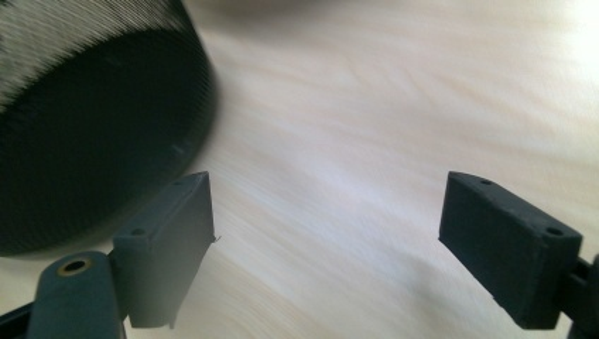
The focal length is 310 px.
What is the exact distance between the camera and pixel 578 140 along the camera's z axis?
15.1cm

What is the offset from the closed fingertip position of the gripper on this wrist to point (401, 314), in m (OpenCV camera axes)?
(0.036, 0.056, 0.019)

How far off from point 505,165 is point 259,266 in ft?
0.438

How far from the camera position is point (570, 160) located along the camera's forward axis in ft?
0.484

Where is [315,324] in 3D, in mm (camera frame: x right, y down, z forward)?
(8, 69, 137)

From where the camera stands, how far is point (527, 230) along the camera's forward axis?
0.067 metres

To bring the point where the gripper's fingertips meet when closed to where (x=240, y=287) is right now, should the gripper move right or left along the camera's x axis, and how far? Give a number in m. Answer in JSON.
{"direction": "left", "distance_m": 0.038}

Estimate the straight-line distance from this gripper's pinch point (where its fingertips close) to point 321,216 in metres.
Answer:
0.053

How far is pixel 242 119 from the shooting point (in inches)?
8.21

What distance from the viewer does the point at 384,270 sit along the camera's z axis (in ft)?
0.466

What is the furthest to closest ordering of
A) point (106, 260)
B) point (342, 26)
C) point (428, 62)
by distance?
point (342, 26), point (428, 62), point (106, 260)

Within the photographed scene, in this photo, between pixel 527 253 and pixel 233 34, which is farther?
pixel 233 34

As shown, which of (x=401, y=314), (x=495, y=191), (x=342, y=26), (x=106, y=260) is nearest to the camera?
(x=106, y=260)

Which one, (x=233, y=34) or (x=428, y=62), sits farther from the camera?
(x=233, y=34)

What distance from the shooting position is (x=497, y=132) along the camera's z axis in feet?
0.535

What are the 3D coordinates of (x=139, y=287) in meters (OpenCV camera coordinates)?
(-0.035, 0.026, 0.067)

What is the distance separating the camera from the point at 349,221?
15.7 cm

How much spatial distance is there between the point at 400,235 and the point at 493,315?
0.048 m

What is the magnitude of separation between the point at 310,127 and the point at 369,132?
37mm

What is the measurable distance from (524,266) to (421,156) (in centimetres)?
10.4

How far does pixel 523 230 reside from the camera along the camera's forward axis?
0.068m

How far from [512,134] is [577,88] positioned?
4.7 cm

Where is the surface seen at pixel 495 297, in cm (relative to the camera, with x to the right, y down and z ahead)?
(5.0, 3.2, 7.7)

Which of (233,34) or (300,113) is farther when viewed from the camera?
(233,34)

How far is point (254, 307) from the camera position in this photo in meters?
0.146

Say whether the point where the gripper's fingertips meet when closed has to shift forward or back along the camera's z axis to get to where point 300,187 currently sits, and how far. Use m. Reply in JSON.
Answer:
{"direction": "forward", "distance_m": 0.061}

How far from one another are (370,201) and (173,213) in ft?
0.358
